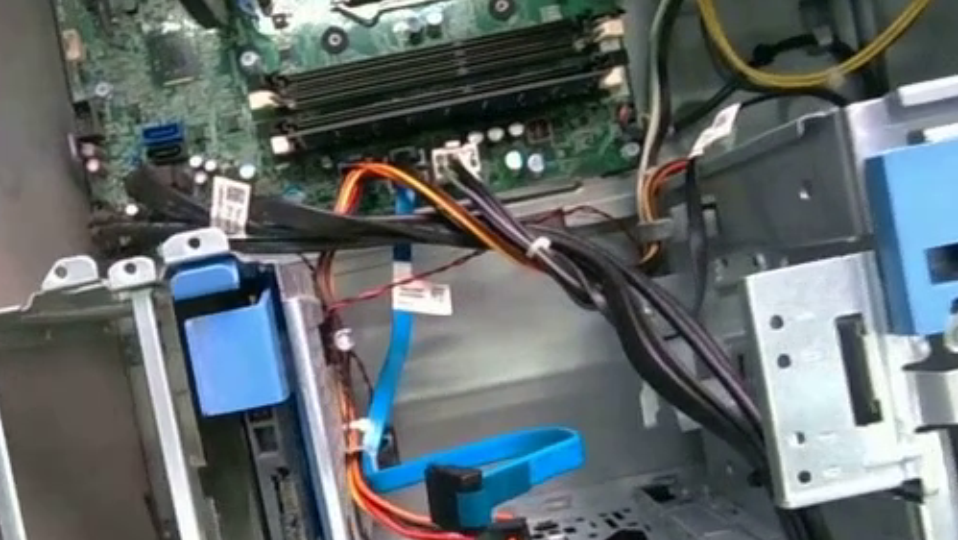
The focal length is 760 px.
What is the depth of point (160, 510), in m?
0.351
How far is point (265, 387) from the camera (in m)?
0.199
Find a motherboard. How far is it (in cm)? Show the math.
Location: (281, 18)
Edges: (59, 31), (620, 21)
Size in pixels = sqrt((620 - 59)^2 + (31 - 21)^2) = 561 px
True size: about 24.1 cm
Depth = focal length * true size / size in pixels = 760 * 24.1 / 561 = 32.6 cm
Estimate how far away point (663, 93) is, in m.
0.329
